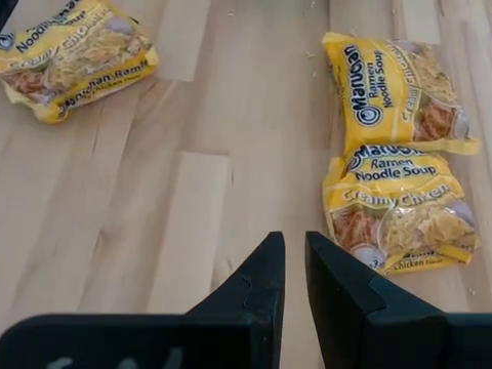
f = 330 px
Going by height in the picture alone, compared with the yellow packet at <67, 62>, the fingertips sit lower.
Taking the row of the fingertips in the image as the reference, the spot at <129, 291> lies below it.
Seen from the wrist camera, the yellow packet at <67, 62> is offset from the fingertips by 177 millimeters to the left.
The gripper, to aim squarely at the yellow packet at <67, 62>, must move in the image up.
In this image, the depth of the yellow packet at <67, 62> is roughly 275 millimeters.
